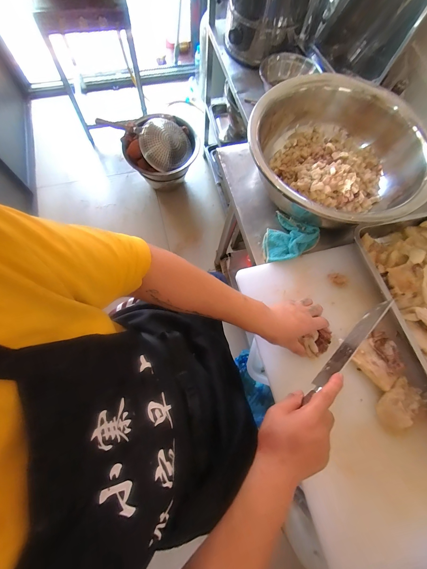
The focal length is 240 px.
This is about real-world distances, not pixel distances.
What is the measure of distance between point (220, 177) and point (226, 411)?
1302 millimetres

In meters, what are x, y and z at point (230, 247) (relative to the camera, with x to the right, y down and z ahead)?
(0.091, -0.210, 1.412)

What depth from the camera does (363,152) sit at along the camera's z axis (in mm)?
687

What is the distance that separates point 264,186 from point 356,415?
0.565 meters

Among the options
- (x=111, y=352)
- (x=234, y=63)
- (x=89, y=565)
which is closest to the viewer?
(x=89, y=565)

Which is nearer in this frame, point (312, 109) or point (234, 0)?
point (312, 109)

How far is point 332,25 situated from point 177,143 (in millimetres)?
787

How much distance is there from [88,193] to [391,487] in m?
1.815

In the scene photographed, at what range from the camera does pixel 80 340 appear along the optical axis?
0.223 metres

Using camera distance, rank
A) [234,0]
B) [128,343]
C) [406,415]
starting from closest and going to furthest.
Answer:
[128,343] < [406,415] < [234,0]

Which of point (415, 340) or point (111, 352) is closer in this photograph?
point (111, 352)

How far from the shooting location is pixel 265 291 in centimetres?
55.5

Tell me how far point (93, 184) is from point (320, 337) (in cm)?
159.5

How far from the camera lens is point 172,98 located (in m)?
1.765

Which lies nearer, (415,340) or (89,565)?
(89,565)

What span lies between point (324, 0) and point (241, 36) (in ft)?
1.089

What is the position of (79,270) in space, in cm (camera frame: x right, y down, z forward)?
(-14.0, -1.4, 24.9)

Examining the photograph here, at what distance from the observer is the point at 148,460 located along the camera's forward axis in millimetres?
249

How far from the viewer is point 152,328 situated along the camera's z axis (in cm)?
51.6

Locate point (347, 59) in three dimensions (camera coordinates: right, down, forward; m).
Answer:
(0.571, -0.963, 1.064)

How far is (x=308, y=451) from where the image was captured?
0.316 m

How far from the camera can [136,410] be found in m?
0.267

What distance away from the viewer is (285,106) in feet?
2.009
